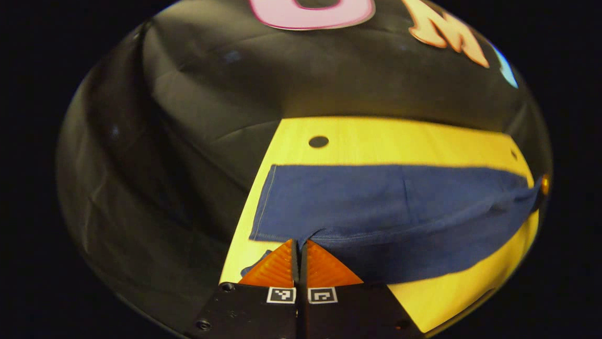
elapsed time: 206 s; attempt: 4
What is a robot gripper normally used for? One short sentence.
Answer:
It is used to grasp and hold objects.
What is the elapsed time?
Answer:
206 s
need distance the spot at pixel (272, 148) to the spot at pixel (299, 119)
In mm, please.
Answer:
146
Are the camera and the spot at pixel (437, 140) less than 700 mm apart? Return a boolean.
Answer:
true
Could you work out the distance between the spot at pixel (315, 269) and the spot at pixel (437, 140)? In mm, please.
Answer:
440
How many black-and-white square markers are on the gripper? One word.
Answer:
Two
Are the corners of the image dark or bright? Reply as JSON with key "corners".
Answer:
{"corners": "dark"}
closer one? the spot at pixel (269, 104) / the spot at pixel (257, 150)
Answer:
spot at pixel (269, 104)
